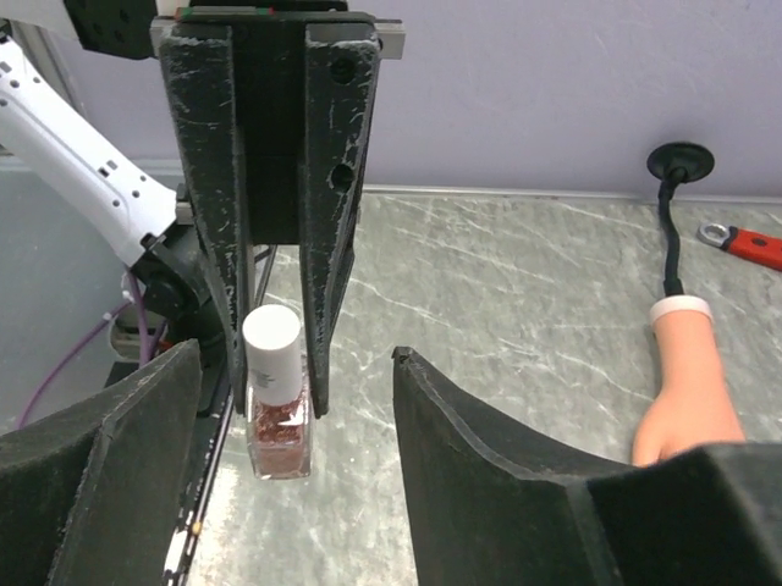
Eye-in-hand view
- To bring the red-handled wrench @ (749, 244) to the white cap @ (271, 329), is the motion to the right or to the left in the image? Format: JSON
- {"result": "left"}
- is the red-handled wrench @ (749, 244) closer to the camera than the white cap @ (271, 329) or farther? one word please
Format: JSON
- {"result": "farther"}
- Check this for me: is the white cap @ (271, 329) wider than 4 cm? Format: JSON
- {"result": false}
